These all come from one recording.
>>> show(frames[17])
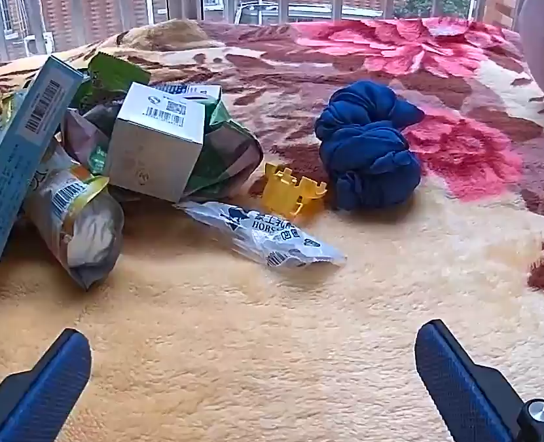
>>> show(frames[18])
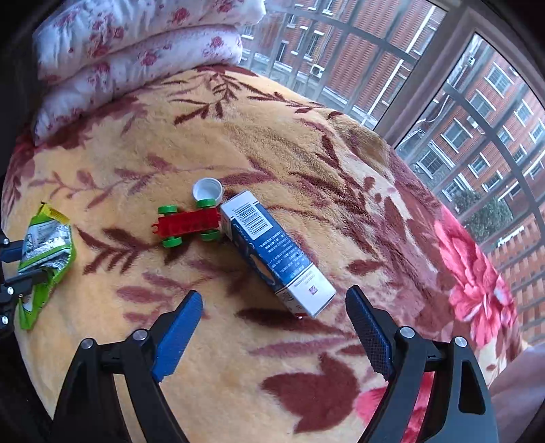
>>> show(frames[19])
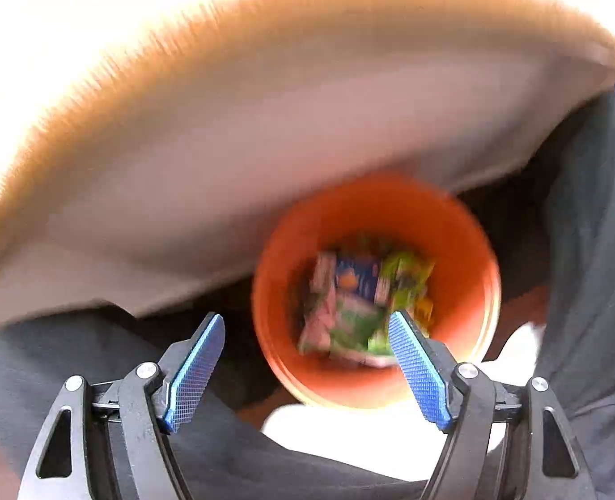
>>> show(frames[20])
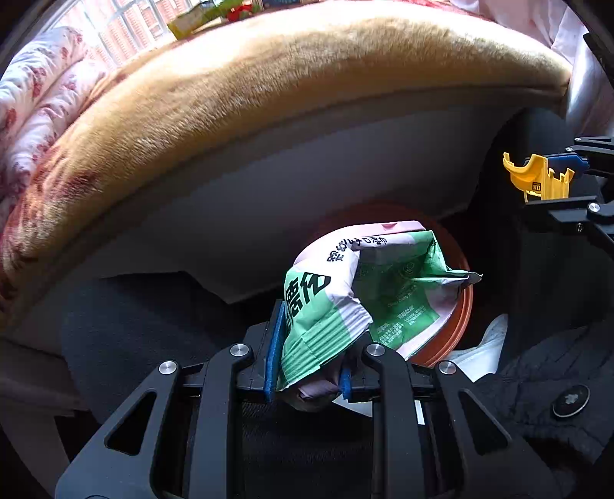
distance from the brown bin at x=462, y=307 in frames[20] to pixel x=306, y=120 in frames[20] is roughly 28 cm
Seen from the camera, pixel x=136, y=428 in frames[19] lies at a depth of 4 cm.
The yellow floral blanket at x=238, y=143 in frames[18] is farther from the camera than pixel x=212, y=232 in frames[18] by 9 cm.
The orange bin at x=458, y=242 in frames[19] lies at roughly 27 cm from the camera.
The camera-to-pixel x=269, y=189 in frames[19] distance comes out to 20 cm.
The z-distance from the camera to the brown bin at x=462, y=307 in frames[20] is 25 cm.
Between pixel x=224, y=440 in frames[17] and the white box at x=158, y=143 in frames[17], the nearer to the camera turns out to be pixel x=224, y=440 in frames[17].
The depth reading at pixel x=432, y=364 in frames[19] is 7 cm.
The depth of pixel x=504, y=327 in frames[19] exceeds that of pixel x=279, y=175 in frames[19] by 9 cm.
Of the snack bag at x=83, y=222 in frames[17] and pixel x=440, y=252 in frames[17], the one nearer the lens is the snack bag at x=83, y=222 in frames[17].
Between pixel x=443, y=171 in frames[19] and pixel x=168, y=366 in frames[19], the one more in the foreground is pixel x=168, y=366 in frames[19].
